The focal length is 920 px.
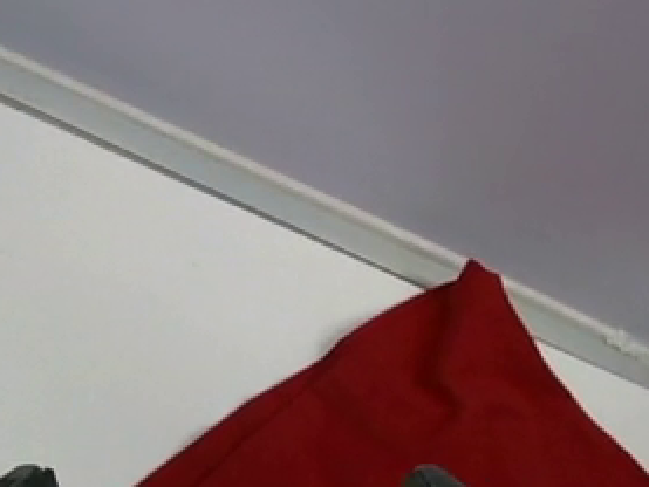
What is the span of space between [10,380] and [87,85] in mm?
196

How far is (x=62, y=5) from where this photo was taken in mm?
505

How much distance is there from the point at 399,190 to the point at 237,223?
0.334ft

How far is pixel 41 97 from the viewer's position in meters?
0.534

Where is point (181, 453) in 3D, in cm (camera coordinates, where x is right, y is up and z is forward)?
(-7.1, -10.5, 44.7)

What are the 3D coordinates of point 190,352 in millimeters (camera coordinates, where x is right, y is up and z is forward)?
(-71, -58, 484)

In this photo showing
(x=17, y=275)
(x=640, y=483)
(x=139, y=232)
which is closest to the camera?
(x=17, y=275)

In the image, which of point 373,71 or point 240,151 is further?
point 240,151

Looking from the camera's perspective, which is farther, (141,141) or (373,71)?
(141,141)

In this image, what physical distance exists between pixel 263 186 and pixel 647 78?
0.221 m

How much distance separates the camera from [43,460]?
1.378 feet

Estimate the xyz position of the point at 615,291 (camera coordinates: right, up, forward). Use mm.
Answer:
(187, -33, 605)

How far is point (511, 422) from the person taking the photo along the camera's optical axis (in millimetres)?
539

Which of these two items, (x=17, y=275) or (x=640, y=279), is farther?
(x=640, y=279)

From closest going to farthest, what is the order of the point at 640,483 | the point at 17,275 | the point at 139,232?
the point at 17,275, the point at 139,232, the point at 640,483

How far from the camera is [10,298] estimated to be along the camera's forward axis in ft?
1.498

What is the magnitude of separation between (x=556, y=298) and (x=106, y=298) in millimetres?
304

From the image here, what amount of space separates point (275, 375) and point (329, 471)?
2.44 inches

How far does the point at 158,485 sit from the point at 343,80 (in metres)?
0.234

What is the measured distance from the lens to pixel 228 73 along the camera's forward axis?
1.712 ft

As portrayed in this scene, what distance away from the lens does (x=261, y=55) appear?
506mm

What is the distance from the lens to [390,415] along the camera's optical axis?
507 millimetres

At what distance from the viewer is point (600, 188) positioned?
534 millimetres
